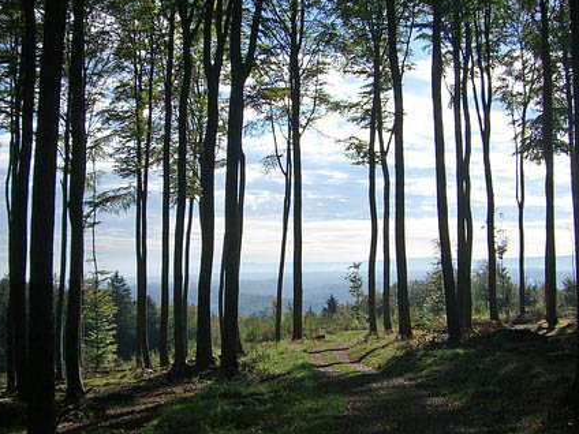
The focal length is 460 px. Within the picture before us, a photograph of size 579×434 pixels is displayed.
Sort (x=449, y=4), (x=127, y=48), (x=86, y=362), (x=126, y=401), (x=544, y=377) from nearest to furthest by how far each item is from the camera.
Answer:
(x=544, y=377) < (x=126, y=401) < (x=449, y=4) < (x=127, y=48) < (x=86, y=362)

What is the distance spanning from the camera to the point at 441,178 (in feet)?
47.4

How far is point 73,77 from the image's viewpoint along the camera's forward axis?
39.0 ft

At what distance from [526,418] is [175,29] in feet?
58.2

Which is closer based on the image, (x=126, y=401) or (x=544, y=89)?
(x=126, y=401)

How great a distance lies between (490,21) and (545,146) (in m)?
6.81

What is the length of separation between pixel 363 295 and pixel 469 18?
1594 inches

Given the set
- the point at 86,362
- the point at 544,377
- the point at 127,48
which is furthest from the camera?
the point at 86,362

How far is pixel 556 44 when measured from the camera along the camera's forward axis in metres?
17.8

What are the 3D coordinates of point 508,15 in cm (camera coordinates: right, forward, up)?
(987, 2005, 906)

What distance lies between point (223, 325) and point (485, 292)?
68.5 m

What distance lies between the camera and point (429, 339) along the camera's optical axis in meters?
16.0

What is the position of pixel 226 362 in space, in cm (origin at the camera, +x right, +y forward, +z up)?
(-179, 1323, -415)

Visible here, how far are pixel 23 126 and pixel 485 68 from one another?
1896cm

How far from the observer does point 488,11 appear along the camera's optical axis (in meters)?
20.1

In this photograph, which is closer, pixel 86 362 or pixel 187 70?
pixel 187 70

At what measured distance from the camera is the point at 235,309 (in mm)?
13546

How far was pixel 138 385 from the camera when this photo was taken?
14.9 meters

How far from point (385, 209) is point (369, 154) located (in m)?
2.91

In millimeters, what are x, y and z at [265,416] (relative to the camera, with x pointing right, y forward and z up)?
(-426, 8484, -3686)

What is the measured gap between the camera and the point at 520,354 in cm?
1093

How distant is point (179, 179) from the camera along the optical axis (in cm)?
1674

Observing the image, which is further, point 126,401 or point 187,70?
point 187,70
